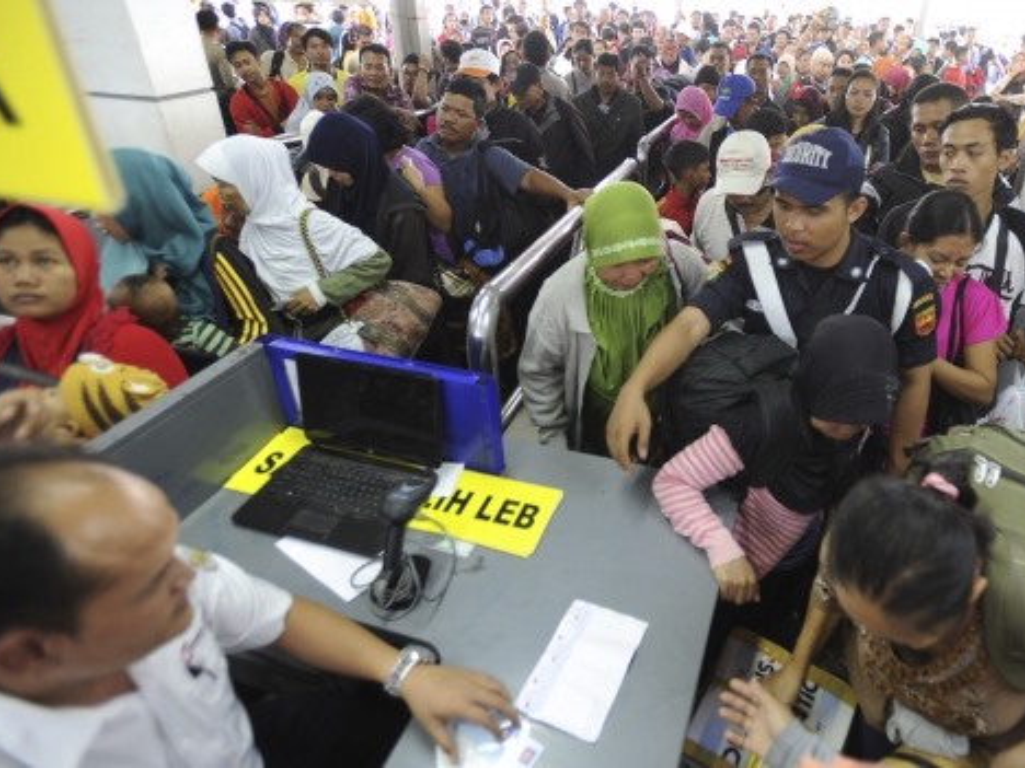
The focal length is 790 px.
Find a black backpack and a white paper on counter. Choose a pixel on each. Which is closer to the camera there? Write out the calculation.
Black backpack: at (730, 390), depth ~ 162.0 cm
White paper on counter: at (581, 670), depth ~ 134.6 cm
Depths: 134.6 < 162.0
Closer to the camera: white paper on counter
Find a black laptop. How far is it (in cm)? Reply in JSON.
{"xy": [351, 454], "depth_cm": 177.3}
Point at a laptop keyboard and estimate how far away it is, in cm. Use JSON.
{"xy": [334, 484], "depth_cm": 168.8}
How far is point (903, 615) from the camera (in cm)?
115.5
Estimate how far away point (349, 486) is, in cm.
168.2
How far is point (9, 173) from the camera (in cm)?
84.2
